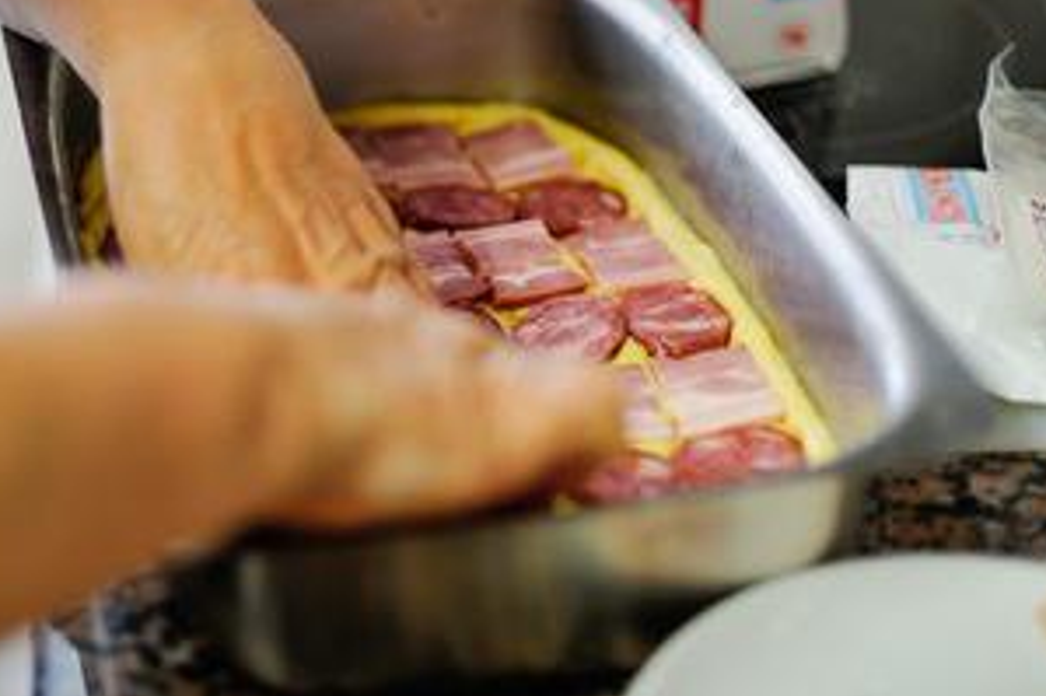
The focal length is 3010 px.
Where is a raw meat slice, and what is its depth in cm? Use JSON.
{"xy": [519, 264], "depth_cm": 120.2}
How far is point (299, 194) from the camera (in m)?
1.074
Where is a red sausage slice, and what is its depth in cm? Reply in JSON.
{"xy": [736, 456], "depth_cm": 107.2}
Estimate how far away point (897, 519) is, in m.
1.047
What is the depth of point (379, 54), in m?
1.332
